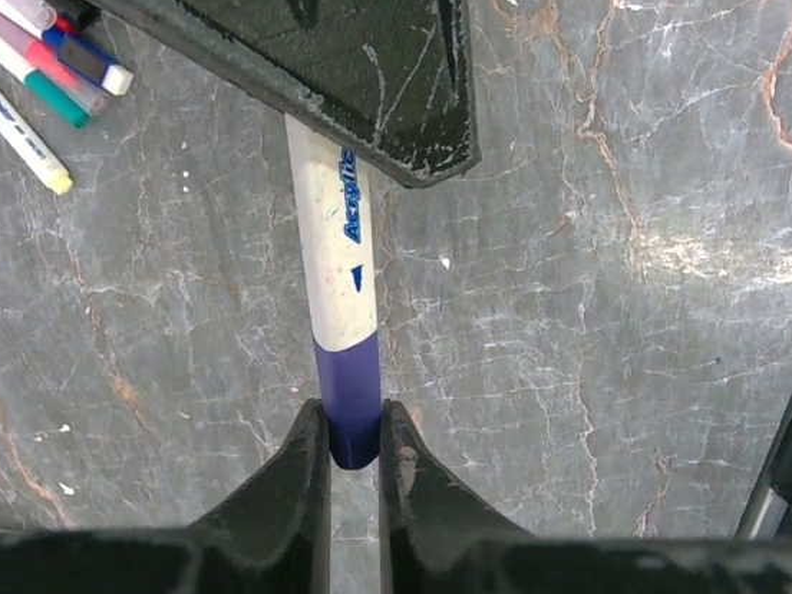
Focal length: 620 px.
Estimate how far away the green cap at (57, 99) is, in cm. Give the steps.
Physical span ≈ 3.3 cm
Edge pixels: (29, 75), (84, 123)
Span in the image = √((84 − 29)² + (123 − 75)²) = 73 px
Depth = focal length × physical span / span in the image = 620 × 3.3 / 73 = 28.0 cm
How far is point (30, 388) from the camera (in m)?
0.37
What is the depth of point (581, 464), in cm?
30.8
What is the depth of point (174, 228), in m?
0.31
